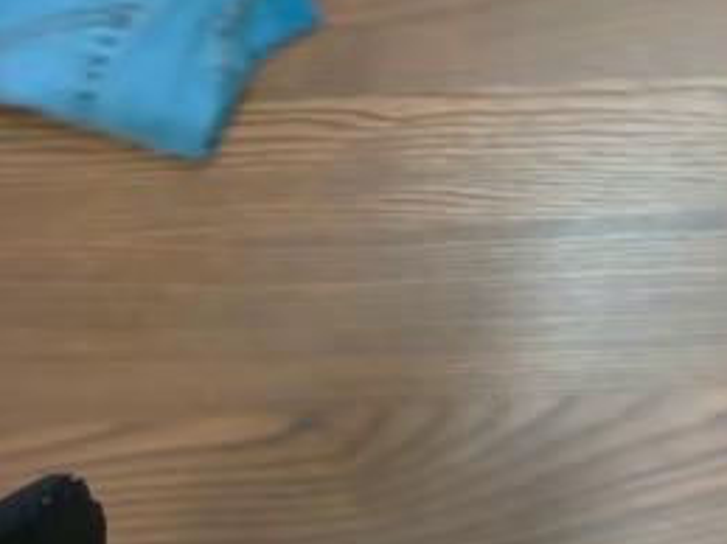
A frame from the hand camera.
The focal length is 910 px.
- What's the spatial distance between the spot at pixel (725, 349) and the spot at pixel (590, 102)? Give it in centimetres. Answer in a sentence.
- The real-world distance between the spot at pixel (725, 349) and the spot at pixel (590, 102) is approximately 14.7 centimetres.
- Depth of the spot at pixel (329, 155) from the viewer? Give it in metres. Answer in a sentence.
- The camera sees the spot at pixel (329, 155) at a depth of 0.486 metres.
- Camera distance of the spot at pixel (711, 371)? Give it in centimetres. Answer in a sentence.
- The estimated depth of the spot at pixel (711, 371) from the camera is 44.8 centimetres.
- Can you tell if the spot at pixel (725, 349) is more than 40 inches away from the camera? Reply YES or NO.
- NO
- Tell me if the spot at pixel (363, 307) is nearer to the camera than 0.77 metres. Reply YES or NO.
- YES
